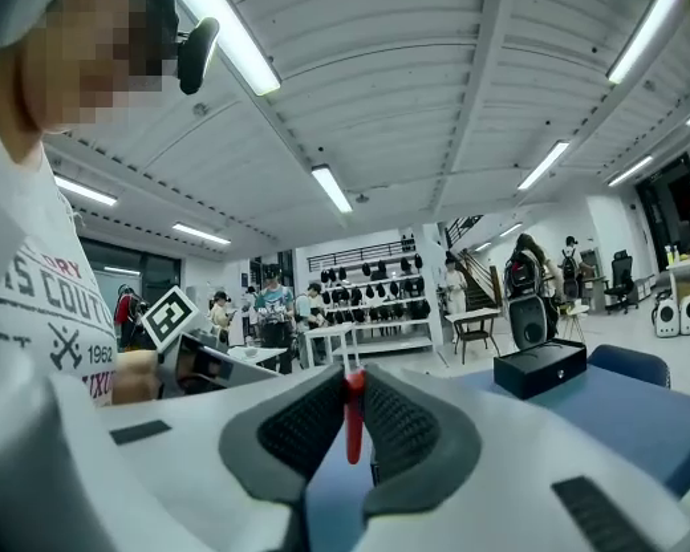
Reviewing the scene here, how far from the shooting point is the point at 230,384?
0.599ft

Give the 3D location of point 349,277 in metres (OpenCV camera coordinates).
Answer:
(0.088, 0.041, 3.833)

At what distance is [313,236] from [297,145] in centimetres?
229.9

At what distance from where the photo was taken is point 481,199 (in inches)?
140.36

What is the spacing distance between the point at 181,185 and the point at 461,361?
474.1 centimetres

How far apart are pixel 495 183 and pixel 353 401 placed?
4.403 meters

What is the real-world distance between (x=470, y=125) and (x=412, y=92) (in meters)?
0.731

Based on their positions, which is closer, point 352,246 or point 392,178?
point 392,178

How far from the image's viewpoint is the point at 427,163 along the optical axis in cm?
249.4

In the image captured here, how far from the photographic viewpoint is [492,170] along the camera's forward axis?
250.9cm

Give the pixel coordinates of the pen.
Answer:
[354, 412]

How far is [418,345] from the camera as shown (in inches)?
134.97

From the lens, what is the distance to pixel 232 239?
12.197 feet

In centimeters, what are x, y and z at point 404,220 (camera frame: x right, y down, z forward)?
(122.9, -114.6, 395.5)

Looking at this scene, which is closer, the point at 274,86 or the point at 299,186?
the point at 274,86

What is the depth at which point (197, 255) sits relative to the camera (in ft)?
13.004

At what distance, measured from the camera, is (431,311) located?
3.504 m

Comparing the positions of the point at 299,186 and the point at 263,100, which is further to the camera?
the point at 299,186
